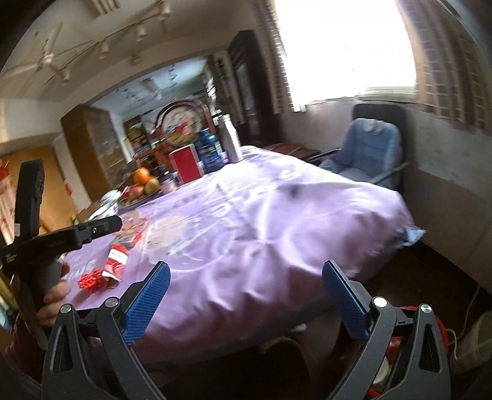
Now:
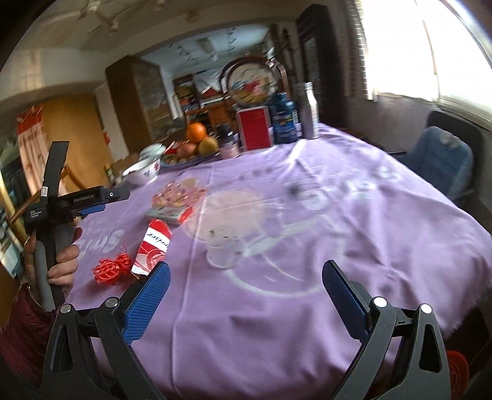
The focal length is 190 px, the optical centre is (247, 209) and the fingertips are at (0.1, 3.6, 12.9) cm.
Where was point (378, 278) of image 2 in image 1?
[252, 248]
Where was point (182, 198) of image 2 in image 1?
[132, 227]
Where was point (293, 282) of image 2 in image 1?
[197, 262]
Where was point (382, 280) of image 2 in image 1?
[255, 248]
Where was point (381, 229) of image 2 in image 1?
[266, 216]
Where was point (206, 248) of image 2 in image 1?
[149, 256]
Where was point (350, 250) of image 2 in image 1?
[238, 236]
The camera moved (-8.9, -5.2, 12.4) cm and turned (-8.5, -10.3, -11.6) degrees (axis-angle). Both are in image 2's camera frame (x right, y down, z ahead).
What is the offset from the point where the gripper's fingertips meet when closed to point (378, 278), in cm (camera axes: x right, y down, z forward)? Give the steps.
In image 1: (252, 248)
Lens distortion: too large to triangulate
Depth: about 15.7 cm
Right of the camera: about 14.1 cm
Down from the camera: about 7.3 cm
From the fingertips = (right, down, depth) - fingertips = (14.1, 7.3, 15.7) - (0.1, 3.6, 12.9) = (14.0, 3.7, 2.8) cm
Between the fingers? no
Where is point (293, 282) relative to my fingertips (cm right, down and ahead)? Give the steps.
In image 1: (197, 262)
Lens distortion: too large to triangulate
Depth: about 19.5 cm
Right of the camera: about 5.1 cm
Down from the camera: about 8.1 cm
From the fingertips = (right, down, depth) - fingertips = (5.1, 8.1, 19.5) - (0.1, 3.6, 12.9) = (5.0, 4.5, 6.6) cm
Between the fingers? no
